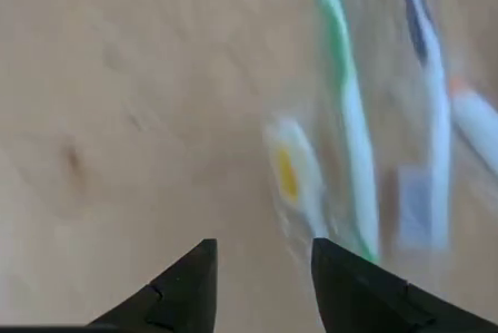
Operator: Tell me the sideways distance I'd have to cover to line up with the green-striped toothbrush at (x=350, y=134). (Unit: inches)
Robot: right by 1.4
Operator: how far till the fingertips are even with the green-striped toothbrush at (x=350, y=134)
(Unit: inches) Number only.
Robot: 1.4
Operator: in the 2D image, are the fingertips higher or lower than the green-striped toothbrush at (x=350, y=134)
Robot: lower
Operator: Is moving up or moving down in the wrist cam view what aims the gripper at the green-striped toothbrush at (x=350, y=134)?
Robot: up
